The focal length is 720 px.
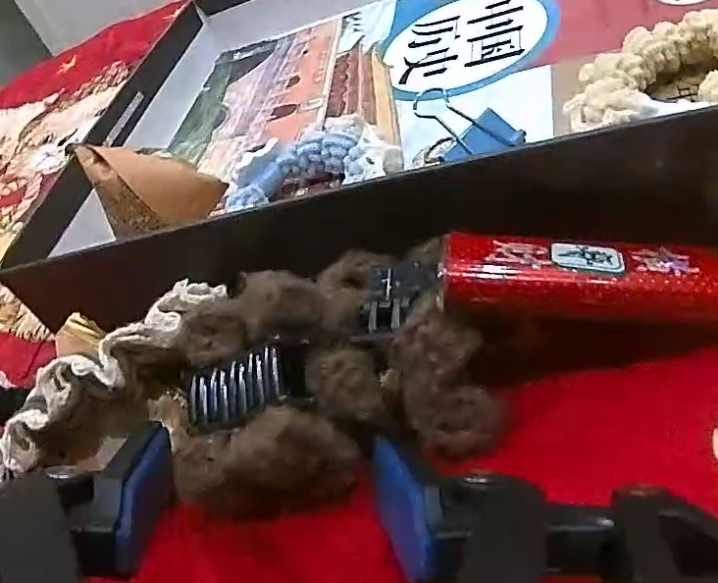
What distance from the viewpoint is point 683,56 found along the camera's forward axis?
205mm

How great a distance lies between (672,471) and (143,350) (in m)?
0.116

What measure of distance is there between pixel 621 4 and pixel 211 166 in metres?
0.184

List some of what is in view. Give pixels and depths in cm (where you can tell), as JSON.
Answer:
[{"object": "box wall", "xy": [477, 218]}, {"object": "fuzzy brown scrunchie", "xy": [281, 466], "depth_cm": 14.4}]

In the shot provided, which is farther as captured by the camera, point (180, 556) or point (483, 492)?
point (180, 556)

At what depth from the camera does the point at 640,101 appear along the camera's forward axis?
189mm

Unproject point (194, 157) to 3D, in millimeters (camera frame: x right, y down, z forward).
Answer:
(-74, -61, 323)

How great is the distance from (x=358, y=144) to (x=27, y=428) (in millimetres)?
144

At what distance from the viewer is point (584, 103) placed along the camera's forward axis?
205mm

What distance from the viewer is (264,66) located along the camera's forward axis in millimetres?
358

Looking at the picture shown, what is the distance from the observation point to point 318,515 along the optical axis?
16.8 centimetres

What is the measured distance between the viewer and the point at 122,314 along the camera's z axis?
0.798 feet

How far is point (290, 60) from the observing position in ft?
1.145

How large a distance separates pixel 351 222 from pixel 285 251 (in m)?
0.023

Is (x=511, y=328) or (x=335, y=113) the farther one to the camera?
(x=335, y=113)

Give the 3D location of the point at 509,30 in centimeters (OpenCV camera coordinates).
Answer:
(6.3, -10.4, 28.2)

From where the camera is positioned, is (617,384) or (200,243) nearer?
(617,384)

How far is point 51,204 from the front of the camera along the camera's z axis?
287 mm
